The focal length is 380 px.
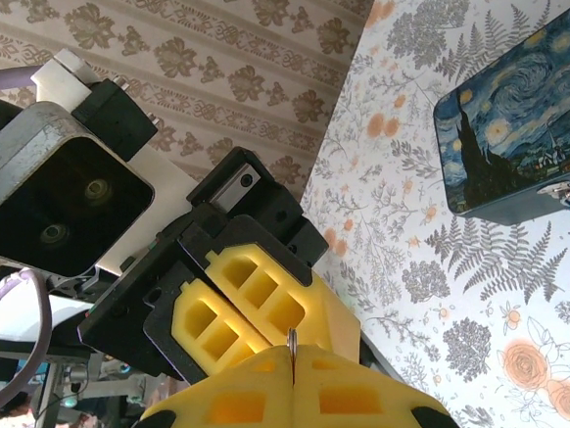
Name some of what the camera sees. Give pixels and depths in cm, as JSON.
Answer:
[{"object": "painted box", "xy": [520, 131], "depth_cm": 30.7}]

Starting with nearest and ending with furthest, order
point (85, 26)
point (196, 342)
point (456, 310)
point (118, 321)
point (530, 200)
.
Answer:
point (196, 342) < point (118, 321) < point (530, 200) < point (456, 310) < point (85, 26)

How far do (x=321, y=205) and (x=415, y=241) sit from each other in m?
0.243

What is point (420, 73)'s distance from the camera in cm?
53.3

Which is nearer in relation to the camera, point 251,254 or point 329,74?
point 251,254

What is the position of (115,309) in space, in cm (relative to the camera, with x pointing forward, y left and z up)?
(14.9, 6.6, -3.8)

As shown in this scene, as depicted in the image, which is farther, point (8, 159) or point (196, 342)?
point (196, 342)

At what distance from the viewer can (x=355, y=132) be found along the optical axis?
25.51 inches

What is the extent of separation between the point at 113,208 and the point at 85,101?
0.036 m

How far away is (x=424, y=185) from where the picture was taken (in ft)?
1.603

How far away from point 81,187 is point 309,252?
115 mm

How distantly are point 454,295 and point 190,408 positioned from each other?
41.1cm

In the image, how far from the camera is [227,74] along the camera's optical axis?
70.8cm

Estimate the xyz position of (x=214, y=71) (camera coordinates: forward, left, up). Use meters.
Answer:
(0.698, 0.127, 0.260)

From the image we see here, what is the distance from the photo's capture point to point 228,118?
0.738 m

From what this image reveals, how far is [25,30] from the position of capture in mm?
582

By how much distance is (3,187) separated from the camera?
0.334 ft

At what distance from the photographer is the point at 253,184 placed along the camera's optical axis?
17.8 cm
